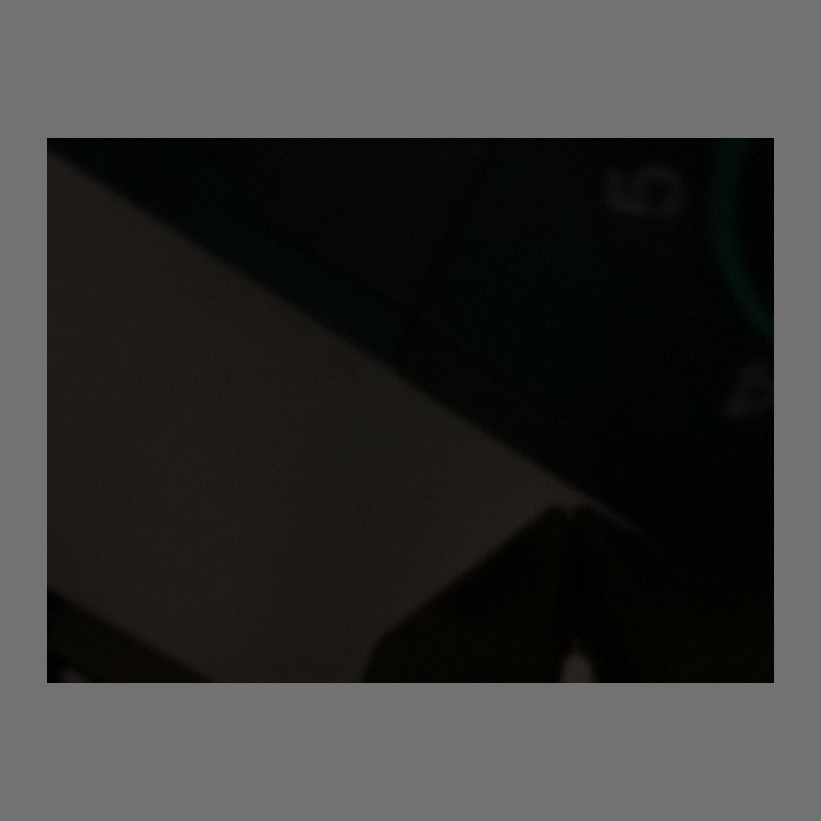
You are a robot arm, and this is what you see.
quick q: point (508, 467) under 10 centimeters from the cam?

nope

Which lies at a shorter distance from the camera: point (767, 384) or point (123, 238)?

point (767, 384)

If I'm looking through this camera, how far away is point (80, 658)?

about 48.6 centimeters

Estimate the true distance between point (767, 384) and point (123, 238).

about 21.8 centimeters

